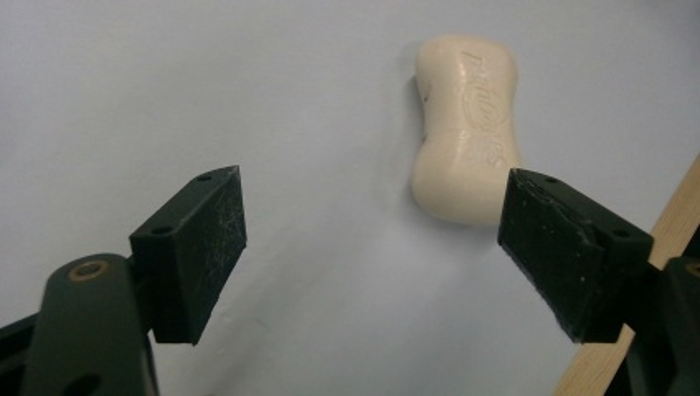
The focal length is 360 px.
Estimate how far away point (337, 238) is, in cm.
15.9
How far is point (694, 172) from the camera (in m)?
0.20
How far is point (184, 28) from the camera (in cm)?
17.9
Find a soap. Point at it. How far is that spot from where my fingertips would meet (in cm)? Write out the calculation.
Where the fingertips would meet: pixel (366, 182), depth ≈ 10.8 cm
Soap: pixel (464, 63), depth ≈ 15.9 cm
Forward = object depth − fingertip depth = 15.9 − 10.8 = 5.1 cm
Right of the fingertips ≈ 4.6 cm
Down from the fingertips ≈ -5.6 cm
Total distance = √(forward² + right² + down²) = √(5.1² + 4.6² + (-5.6)²) = 8.9 cm
